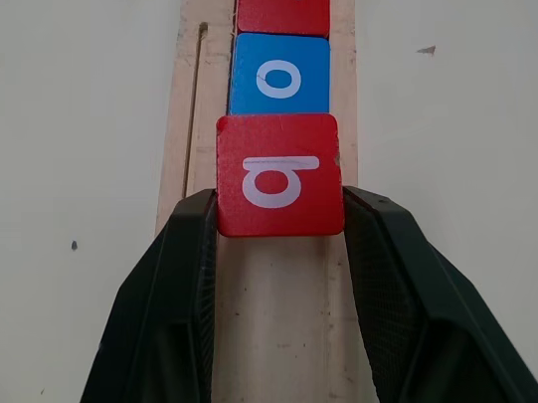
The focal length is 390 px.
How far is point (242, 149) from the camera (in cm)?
9.8
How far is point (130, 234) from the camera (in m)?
0.128
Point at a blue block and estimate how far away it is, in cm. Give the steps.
Pixel: (279, 70)
Edges: (233, 73), (329, 73)
Size in the image = 329 - 233 = 96 px
Actual size ≈ 3.1 cm
Distance from the camera = focal length · actual size / size in the image = 390 · 3.1 / 96 = 12.6 cm
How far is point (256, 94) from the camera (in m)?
0.124
